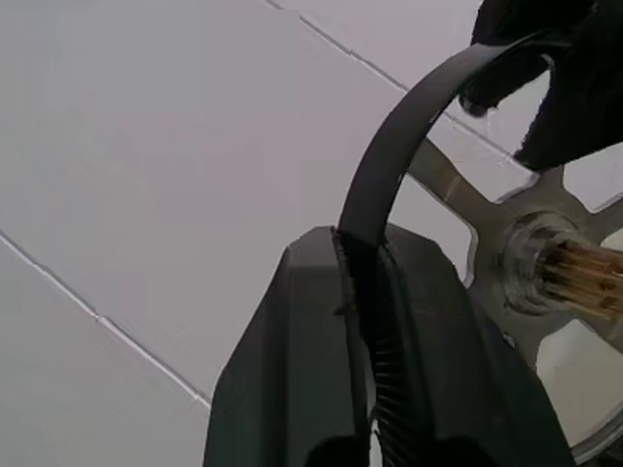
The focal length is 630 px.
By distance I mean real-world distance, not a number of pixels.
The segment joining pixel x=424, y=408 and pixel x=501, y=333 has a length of 1.5 cm.
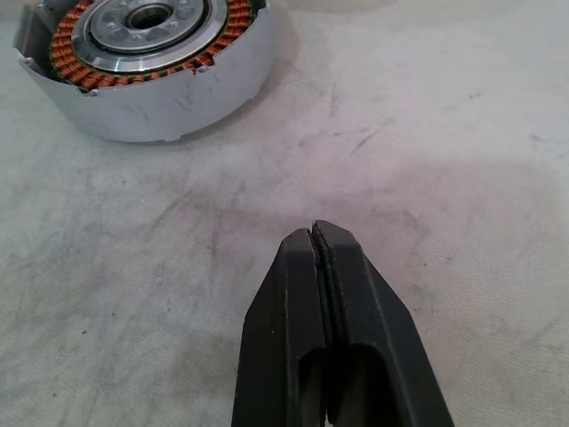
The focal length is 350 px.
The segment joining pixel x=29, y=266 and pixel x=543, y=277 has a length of 15.5 cm.
